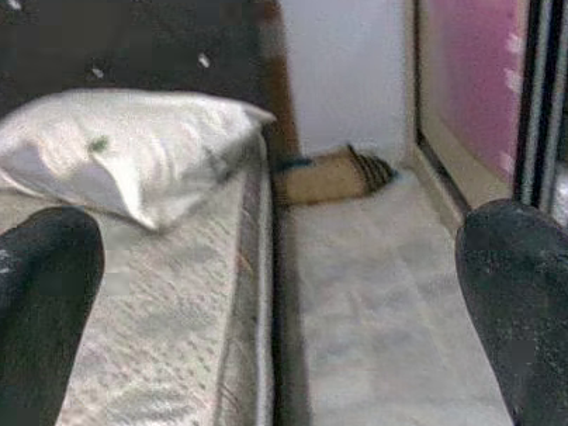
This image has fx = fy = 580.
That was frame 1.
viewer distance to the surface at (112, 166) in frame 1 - 93.4 centimetres
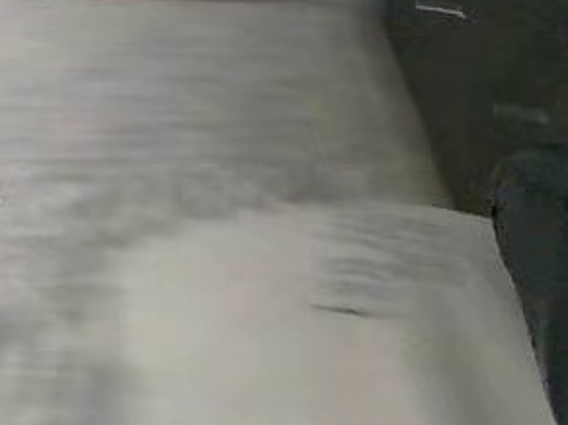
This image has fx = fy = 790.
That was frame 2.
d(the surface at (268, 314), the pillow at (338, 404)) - 7.7 centimetres
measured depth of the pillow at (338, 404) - 39.2 centimetres
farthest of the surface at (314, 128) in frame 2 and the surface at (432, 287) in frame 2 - the surface at (314, 128) in frame 2
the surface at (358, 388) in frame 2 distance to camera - 40.0 centimetres
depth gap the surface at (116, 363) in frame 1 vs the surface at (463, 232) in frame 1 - 55.9 centimetres
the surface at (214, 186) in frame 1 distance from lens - 103.9 centimetres
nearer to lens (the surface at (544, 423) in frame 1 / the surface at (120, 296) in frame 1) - the surface at (544, 423) in frame 1
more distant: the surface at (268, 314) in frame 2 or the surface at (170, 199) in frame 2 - the surface at (170, 199) in frame 2
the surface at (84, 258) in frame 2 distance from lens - 71.2 centimetres
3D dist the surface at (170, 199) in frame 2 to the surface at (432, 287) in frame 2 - 38.9 centimetres
